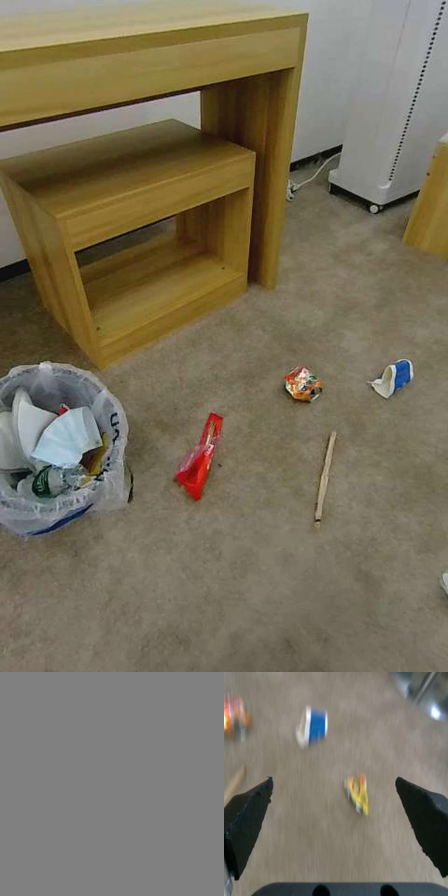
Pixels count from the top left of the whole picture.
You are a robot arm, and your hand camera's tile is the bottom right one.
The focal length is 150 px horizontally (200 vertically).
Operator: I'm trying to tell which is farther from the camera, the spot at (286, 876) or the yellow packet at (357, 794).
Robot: the yellow packet at (357, 794)
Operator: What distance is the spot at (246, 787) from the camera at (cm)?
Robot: 39.3 centimeters
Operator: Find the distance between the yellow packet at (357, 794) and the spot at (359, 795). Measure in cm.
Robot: 0.6 centimeters
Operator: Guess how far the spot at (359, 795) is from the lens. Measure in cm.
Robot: 51.3 centimeters
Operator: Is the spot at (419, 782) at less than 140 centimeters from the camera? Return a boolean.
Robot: true
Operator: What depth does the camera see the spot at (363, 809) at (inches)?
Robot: 19.4 inches
